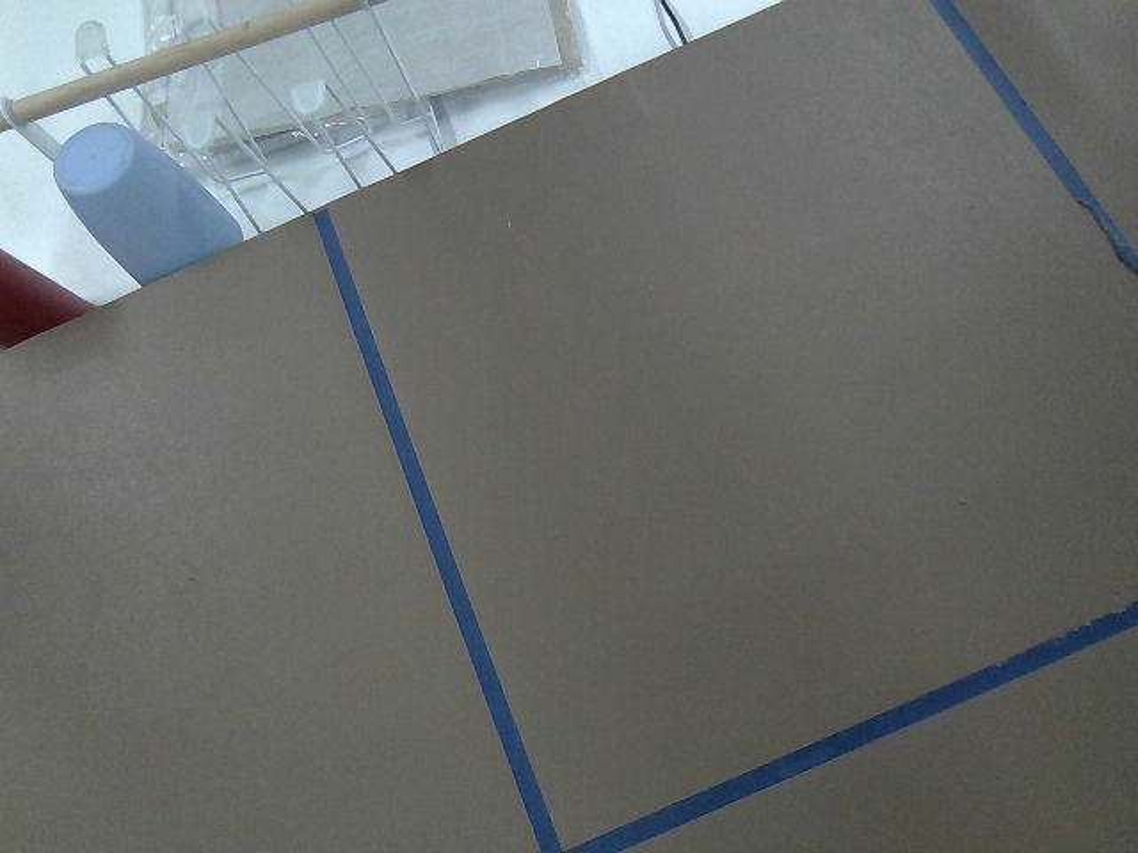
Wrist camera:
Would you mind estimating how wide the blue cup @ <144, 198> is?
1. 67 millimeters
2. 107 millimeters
1.
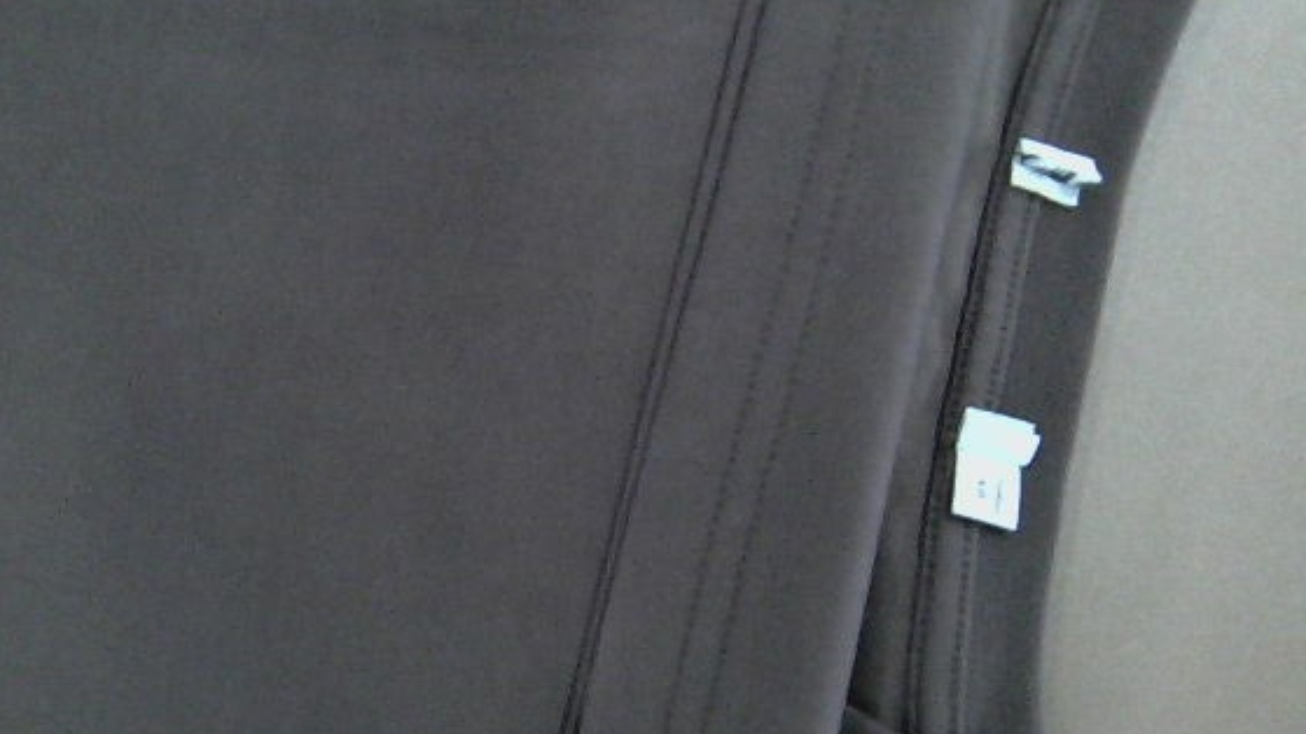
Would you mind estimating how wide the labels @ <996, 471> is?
12 millimeters
